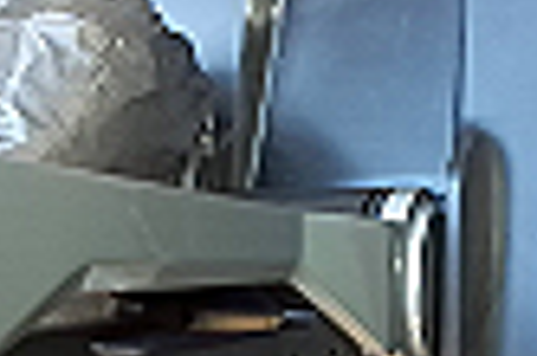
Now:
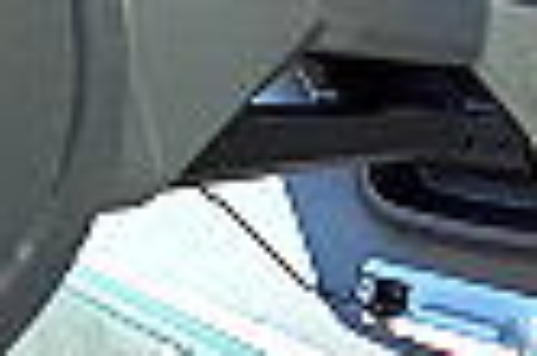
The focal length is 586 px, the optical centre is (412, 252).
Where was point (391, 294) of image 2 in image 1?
out of view
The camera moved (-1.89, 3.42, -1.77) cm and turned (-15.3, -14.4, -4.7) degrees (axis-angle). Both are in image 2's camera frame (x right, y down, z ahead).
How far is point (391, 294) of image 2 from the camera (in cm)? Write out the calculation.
Same point in image 1: out of view, so can't triangulate
Depth by eye ≈ 54.1 cm
